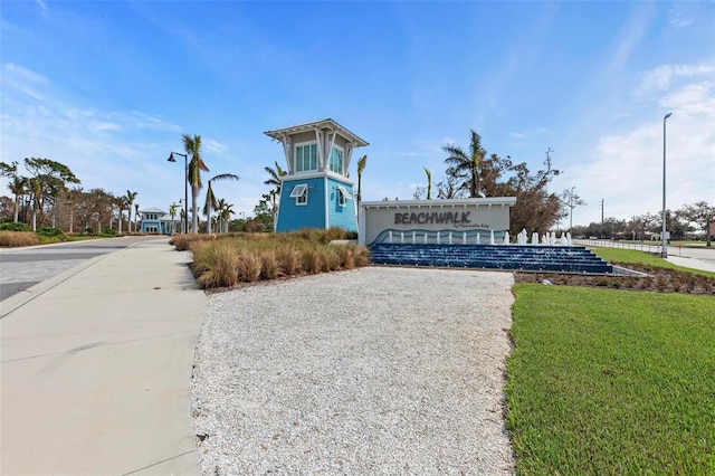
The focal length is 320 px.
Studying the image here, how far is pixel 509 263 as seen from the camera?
1405 cm

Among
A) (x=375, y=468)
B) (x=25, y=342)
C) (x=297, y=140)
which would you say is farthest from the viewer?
(x=297, y=140)

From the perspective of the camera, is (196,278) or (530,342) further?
(196,278)

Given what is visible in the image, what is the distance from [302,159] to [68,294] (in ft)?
52.9

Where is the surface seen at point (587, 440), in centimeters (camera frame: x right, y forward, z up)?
(169, 236, -149)

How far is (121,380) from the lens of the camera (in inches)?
128

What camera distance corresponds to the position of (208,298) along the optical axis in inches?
270

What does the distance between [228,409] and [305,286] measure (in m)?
5.58

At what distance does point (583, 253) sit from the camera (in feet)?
45.6

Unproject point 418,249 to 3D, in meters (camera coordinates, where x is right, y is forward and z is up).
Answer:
(3.12, 16.45, -0.60)

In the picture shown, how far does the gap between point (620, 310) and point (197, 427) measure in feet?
22.7

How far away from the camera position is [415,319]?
559 cm

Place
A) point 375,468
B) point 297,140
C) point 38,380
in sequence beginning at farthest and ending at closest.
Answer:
point 297,140 → point 38,380 → point 375,468

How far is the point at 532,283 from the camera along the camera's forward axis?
9578mm

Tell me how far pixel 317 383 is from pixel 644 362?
3610 millimetres

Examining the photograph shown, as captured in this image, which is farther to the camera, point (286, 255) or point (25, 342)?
point (286, 255)

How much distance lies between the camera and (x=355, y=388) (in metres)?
3.23

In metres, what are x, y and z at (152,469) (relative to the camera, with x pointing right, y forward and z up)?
(-1.35, 2.11, -1.52)

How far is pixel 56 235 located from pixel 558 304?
1669 inches

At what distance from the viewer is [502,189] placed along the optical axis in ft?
110

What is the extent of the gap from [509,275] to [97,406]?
1170cm

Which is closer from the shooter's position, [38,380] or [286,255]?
[38,380]

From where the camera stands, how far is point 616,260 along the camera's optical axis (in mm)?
17703
